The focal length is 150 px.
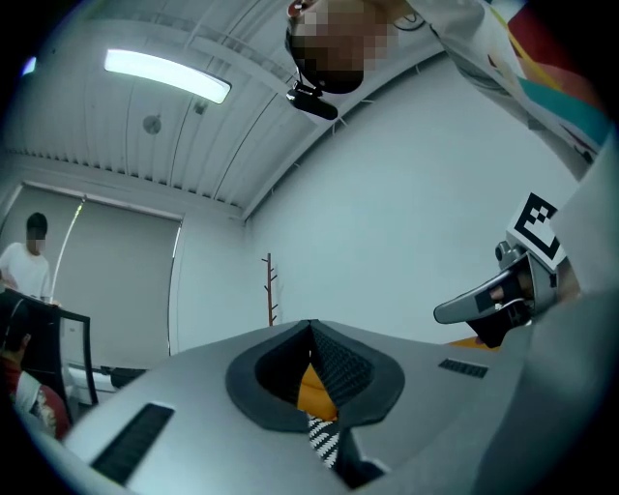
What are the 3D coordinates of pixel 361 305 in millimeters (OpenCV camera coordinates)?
(365, 409, 953)

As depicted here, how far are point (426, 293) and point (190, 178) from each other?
10.106ft

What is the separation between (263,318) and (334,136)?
2.465 m

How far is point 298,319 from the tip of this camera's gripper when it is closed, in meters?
1.402

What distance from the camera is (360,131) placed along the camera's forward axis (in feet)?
4.000

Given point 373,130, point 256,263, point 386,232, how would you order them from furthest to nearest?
point 256,263
point 373,130
point 386,232

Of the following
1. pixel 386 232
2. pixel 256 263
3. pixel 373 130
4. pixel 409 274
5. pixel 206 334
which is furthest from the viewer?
pixel 256 263

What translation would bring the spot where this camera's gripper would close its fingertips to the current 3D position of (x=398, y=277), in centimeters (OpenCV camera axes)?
(54.9, 13.9, 70.4)

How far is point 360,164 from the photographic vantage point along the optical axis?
1.169 m

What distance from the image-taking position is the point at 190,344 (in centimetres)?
124.0

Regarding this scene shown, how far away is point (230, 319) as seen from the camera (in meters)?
1.734

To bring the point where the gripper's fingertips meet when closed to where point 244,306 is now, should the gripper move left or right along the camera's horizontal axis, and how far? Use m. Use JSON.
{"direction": "left", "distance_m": 0.961}

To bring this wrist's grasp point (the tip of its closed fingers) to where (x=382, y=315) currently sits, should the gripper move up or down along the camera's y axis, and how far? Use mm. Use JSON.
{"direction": "down", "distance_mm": 389}

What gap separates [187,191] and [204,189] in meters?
0.331

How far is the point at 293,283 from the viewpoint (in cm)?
149.1

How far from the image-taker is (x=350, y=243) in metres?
1.114

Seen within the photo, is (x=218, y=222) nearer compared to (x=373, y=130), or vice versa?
(x=373, y=130)

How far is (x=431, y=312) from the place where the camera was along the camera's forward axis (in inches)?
24.72

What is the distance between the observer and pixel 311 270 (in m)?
1.346

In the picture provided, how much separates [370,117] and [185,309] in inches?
120.38

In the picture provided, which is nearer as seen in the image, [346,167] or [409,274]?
[409,274]

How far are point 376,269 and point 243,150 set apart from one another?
84.25 inches

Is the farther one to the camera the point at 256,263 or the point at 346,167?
the point at 256,263

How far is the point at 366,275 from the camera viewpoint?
97.5 cm

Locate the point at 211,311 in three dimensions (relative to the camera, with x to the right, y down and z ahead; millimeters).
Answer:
(-1290, 855, 1615)

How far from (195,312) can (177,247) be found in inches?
37.73

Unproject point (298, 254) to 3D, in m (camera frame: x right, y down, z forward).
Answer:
(-0.115, 0.081, 1.521)
